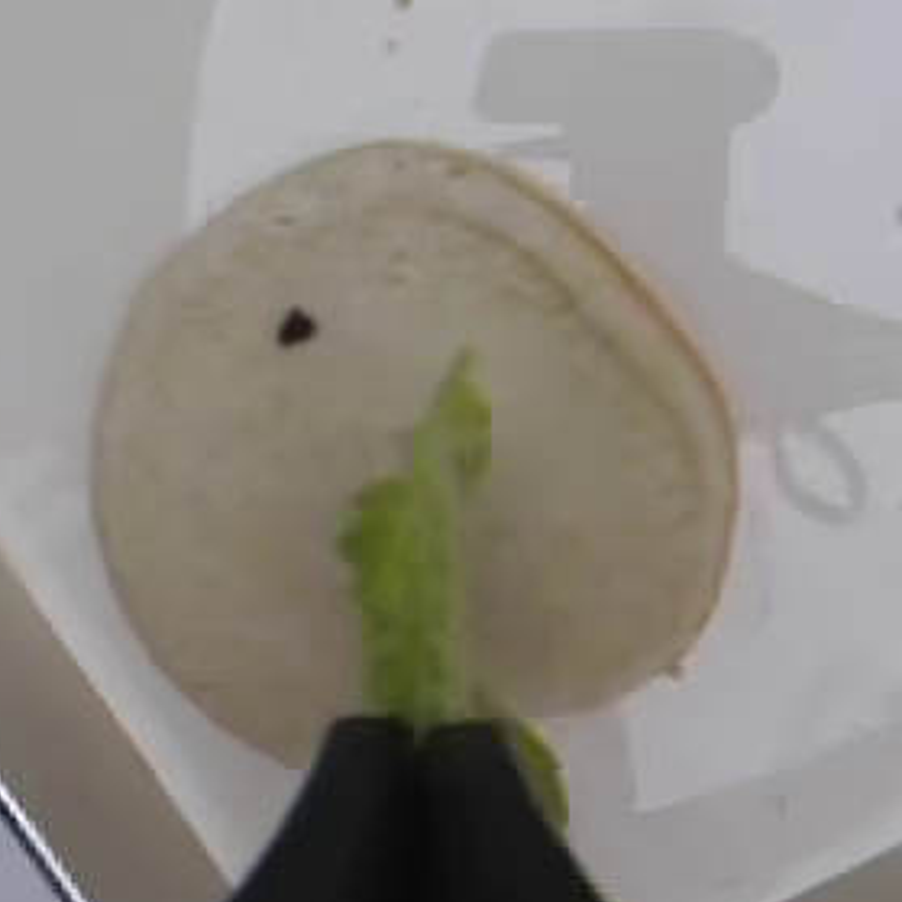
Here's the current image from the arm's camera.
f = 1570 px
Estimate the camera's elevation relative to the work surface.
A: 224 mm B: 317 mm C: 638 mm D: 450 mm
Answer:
A
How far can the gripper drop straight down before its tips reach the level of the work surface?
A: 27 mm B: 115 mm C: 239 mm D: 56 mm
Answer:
B
